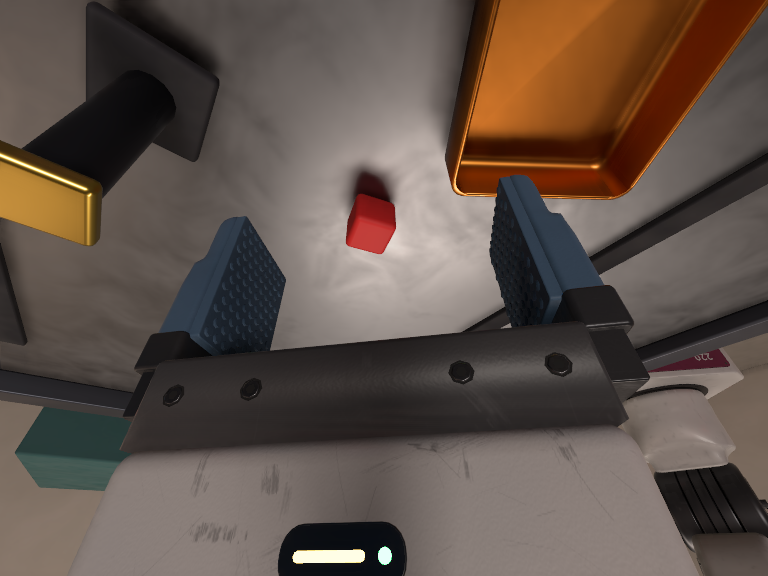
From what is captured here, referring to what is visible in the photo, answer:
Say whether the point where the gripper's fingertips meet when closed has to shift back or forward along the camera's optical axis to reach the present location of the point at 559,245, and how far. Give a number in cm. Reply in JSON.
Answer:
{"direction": "back", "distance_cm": 4.4}

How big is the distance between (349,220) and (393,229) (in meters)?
0.037

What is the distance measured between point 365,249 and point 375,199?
3.6cm

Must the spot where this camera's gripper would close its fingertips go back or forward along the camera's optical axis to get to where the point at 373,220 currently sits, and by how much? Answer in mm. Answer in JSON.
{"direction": "forward", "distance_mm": 88}

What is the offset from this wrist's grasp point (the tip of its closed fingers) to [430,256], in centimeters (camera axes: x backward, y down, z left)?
(-15.6, -0.7, -4.4)

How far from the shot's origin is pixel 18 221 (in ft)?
0.393

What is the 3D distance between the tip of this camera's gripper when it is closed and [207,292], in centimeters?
6.4

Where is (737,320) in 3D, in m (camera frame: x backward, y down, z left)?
(-0.354, 0.036, -0.388)

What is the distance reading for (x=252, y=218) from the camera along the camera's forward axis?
25.0 centimetres

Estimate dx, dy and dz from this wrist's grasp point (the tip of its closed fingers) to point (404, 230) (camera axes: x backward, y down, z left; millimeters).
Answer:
(-132, -26, -20)

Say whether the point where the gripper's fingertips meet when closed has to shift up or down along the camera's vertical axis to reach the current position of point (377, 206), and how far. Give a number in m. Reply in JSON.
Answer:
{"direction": "up", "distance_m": 0.037}

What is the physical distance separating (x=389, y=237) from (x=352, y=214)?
31mm

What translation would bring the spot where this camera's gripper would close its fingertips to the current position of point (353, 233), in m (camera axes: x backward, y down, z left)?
(-0.095, -0.017, 0.018)

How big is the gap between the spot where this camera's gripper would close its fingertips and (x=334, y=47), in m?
0.111

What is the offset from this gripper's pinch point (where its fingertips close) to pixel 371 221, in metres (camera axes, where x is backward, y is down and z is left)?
(-0.088, -0.024, 0.005)

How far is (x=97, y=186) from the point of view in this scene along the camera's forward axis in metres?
0.114

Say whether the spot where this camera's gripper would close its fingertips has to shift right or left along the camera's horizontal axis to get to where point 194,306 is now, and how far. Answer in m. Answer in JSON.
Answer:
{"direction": "left", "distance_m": 0.052}

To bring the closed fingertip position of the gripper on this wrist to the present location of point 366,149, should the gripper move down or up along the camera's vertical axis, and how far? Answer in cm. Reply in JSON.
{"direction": "up", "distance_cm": 6.8}

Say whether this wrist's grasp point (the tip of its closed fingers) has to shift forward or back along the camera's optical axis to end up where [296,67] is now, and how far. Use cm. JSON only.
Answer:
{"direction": "forward", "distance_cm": 4.2}

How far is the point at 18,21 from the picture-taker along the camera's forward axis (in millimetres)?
156
